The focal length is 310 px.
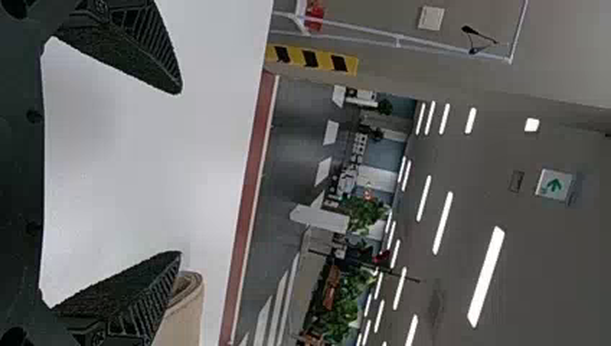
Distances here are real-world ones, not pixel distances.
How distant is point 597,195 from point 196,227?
2965mm

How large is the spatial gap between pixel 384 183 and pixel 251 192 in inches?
461.53

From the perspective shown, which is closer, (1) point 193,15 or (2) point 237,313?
(1) point 193,15

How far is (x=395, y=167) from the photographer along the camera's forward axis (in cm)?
1387.8

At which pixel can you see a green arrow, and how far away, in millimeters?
[554,186], 2542 millimeters

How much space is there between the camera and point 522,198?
3.317 metres

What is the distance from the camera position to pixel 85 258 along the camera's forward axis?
238 millimetres

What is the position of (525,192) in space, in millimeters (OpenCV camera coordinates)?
(2342, 221, 3299)

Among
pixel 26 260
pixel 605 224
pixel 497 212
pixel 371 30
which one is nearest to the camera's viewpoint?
pixel 26 260

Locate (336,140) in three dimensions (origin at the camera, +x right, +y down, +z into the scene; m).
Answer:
(0.841, -0.850, 8.537)

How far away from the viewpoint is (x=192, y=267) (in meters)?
0.408

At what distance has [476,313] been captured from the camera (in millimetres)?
3701

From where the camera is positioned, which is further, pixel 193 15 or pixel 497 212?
pixel 497 212

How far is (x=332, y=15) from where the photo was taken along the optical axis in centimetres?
190.7

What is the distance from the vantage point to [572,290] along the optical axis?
7.532 feet

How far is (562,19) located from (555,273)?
77.96 inches

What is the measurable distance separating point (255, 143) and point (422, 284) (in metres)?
5.299

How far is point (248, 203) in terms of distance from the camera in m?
2.987
